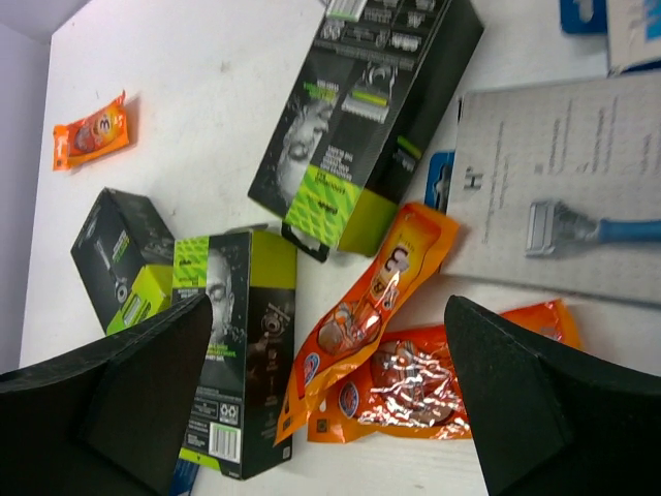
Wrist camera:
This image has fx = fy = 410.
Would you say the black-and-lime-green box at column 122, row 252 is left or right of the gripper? left
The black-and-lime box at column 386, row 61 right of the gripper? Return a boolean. true
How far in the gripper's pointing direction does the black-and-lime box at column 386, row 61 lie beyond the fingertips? approx. 6.9 in
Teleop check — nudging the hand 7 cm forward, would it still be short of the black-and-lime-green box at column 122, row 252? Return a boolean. true
